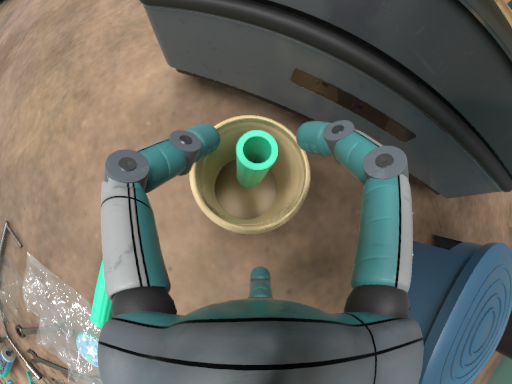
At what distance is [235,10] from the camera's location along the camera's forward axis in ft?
0.415

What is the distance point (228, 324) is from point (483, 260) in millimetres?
264

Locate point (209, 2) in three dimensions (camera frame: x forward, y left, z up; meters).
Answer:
(0.124, 0.036, 0.146)

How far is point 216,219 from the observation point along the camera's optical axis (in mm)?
166

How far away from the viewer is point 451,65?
9.8 cm

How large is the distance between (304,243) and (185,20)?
0.292 meters

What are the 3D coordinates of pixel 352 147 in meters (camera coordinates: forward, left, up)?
(0.086, -0.040, 0.019)

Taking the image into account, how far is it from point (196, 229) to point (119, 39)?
0.392m

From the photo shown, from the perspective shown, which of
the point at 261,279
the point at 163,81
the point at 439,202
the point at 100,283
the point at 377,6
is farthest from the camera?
the point at 439,202

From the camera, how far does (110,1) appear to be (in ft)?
1.018

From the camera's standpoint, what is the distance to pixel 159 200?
278mm

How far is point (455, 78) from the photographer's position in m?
0.103

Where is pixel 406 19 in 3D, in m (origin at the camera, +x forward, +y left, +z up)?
(0.092, -0.101, 0.116)

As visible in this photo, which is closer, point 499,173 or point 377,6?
point 377,6

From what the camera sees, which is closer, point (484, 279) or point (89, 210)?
point (484, 279)

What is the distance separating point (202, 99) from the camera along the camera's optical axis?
29.8 centimetres

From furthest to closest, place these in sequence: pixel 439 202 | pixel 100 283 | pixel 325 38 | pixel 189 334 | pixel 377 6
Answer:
pixel 439 202
pixel 100 283
pixel 325 38
pixel 377 6
pixel 189 334

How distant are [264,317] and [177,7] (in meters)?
0.215

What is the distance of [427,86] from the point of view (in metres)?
0.126

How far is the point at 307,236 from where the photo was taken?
0.289 meters

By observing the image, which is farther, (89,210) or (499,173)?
(89,210)

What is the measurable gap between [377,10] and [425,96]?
78 mm

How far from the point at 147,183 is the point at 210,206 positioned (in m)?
0.115
